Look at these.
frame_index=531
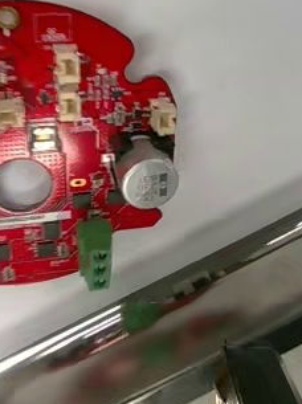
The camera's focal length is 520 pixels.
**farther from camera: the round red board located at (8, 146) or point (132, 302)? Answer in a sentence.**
In terms of distance to the camera, between the round red board located at (8, 146) and point (132, 302) the larger belongs to point (132, 302).

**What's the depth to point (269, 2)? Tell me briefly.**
The depth at point (269, 2) is 15.3 centimeters.

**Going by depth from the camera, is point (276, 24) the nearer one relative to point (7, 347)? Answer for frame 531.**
yes

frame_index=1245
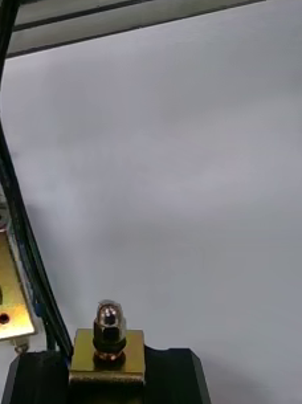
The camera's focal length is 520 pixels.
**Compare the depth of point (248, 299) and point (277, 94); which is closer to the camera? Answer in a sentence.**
Of point (248, 299) and point (277, 94), the one in front from the camera's view is point (277, 94).

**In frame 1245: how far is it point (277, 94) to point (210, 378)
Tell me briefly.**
distance from point (277, 94) to point (210, 378) is roughly 8.7 centimeters

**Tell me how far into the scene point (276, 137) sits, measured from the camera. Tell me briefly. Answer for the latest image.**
Point (276, 137) has a depth from the camera of 13.2 centimeters.

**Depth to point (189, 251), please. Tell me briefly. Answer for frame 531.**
The distance between the lens and point (189, 251) is 18.4 centimeters.

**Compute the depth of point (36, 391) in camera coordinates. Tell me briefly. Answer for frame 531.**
The depth at point (36, 391) is 17.3 centimeters.

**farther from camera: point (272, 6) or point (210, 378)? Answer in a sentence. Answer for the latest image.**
Between point (272, 6) and point (210, 378), the more distant from the lens is point (210, 378).

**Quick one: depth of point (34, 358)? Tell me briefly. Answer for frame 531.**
The range from the camera to point (34, 358) is 18.1 centimeters.

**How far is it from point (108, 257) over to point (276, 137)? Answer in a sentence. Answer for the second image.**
A string stretched from point (108, 257) to point (276, 137) would measure 5.3 centimeters.

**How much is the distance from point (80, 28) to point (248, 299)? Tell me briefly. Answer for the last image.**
The straight-line distance between point (80, 28) and point (248, 299) is 8.8 centimeters.

